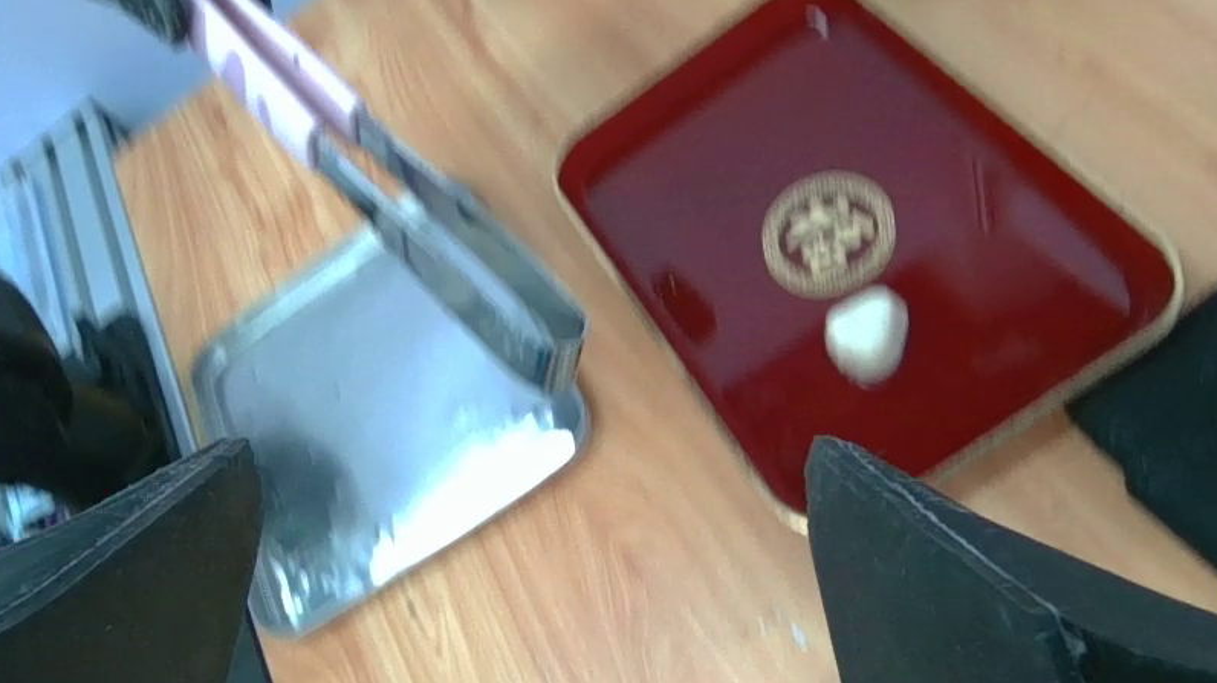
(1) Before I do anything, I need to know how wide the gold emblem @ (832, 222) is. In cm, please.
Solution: 5.5 cm wide.
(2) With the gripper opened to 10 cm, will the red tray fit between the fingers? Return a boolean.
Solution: false
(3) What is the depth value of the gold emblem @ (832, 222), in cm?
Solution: That's 42.5 cm.
